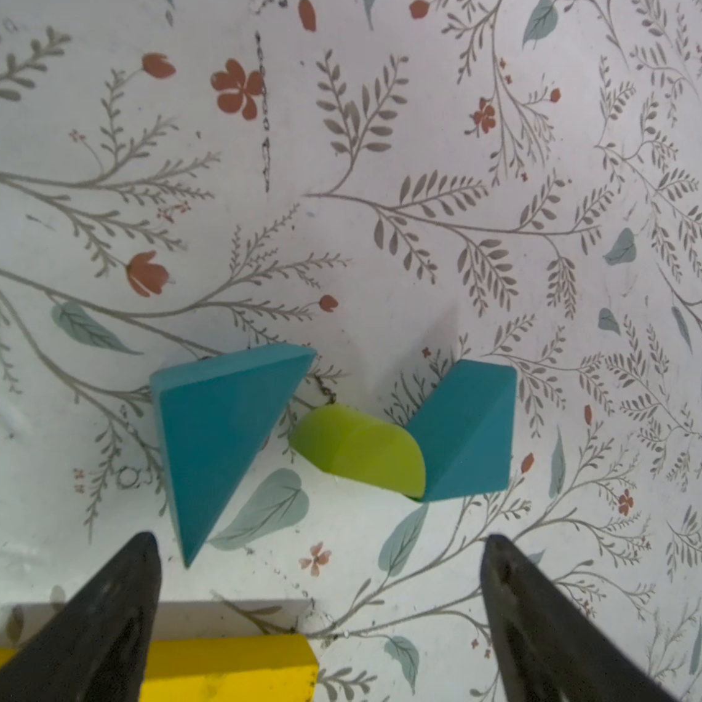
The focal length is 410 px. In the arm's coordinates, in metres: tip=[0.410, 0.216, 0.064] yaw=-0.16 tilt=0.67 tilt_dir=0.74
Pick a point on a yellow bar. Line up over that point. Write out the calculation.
Yellow bar: pixel (229, 666)
Going straight down, the gripper lands at: (263, 497)
Offset right in the picture ≈ -0.013 m
Offset up in the picture ≈ -0.040 m
Picture right, in the arm's axes = (cos(yaw), sin(yaw)) = (cos(-0.16), sin(-0.16)) = (0.987, -0.159)
Picture up, in the arm's axes = (-sin(yaw), cos(yaw)) = (0.159, 0.987)
Move = offset right × picture right + offset up × picture up = -0.013 × (0.987, -0.159) + (-0.040) × (0.159, 0.987) = (-0.019, -0.037) m
Target = tip + move = (0.410, 0.216) + (-0.019, -0.037) = (0.391, 0.179) m
Length of the move = √((-0.019)² + (-0.037)²) = 0.042 m
Lined up before the move (within 0.02 m)? 0.042 ≥ 0.02, so no
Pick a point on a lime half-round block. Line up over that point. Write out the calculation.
Lime half-round block: pixel (358, 451)
Going straight down, the gripper lands at: (263, 497)
Offset right in the picture ≈ 0.017 m
Offset up in the picture ≈ 0.019 m
Picture right, in the arm's axes = (cos(yaw), sin(yaw)) = (cos(-0.16), sin(-0.16)) = (0.987, -0.159)
Picture up, in the arm's axes = (-sin(yaw), cos(yaw)) = (0.159, 0.987)
Move = offset right × picture right + offset up × picture up = 0.017 × (0.987, -0.159) + 0.019 × (0.159, 0.987) = (0.020, 0.016) m
Target = tip + move = (0.410, 0.216) + (0.020, 0.016) = (0.430, 0.232) m
Length of the move = √(0.020² + 0.016²) = 0.026 m
Lined up before the move (within 0.02 m)? 0.026 ≥ 0.02, so no
